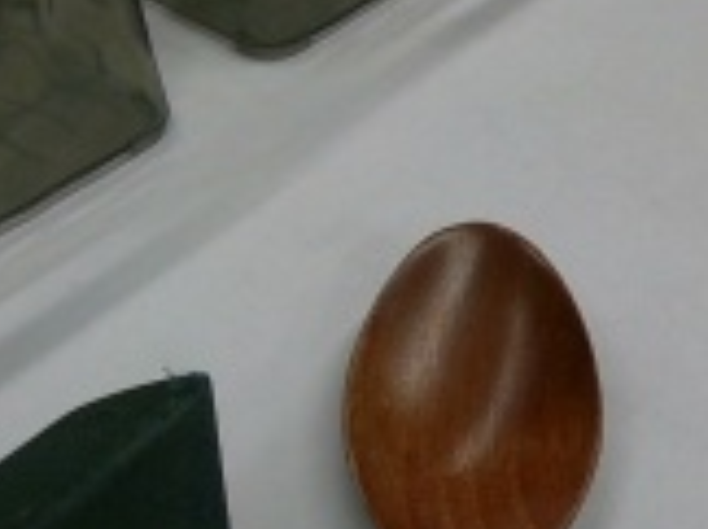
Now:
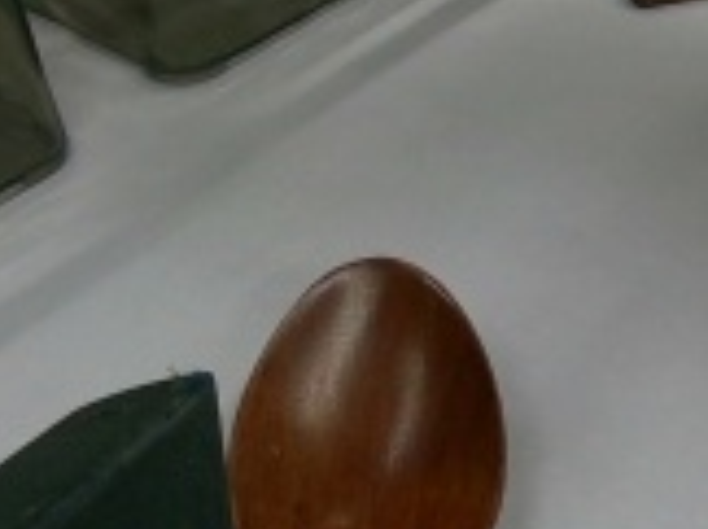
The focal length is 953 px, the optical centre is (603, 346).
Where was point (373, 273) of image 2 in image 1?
[472, 236]
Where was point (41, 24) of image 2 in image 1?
[145, 1]
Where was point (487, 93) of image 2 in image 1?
[560, 68]
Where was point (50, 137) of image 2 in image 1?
[154, 109]
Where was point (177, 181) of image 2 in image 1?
[271, 151]
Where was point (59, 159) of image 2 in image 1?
[161, 129]
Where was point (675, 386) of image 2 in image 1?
out of view
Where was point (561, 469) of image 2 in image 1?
[648, 425]
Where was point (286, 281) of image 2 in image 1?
[379, 247]
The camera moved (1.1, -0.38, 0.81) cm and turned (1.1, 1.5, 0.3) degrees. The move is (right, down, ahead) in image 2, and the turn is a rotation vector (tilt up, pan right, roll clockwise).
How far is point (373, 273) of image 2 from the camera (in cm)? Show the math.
Match in image 1: (472, 236)
Lens distortion: small
Without the rotation = (472, 236) rotated by (-1.1, -1.5, -0.3) degrees = (446, 255)
Disparity in x = 446 - 373 = 73 px
Pixels from centre = 446 - 603 = -157 px
Depth = (focal length * move right - pixels from centre * move ahead) / disparity = (953 * 1.1 - (-157) * 0.81) / 73 = (1048.3 - (-127.17)) / 73 = 1175.47 / 73 = 16.1 cm
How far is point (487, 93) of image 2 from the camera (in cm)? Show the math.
Match in image 1: (560, 68)
Lens distortion: small
Without the rotation = (560, 68) rotated by (-1.1, -1.5, -0.3) degrees = (534, 88)
Disparity in x = 534 - 487 = 47 px
Pixels from centre = 534 - 603 = -69 px
Depth = (focal length * move right - pixels from centre * move ahead) / disparity = (953 * 1.1 - (-69) * 0.81) / 47 = (1048.3 - (-55.89)) / 47 = 1104.19 / 47 = 23.5 cm
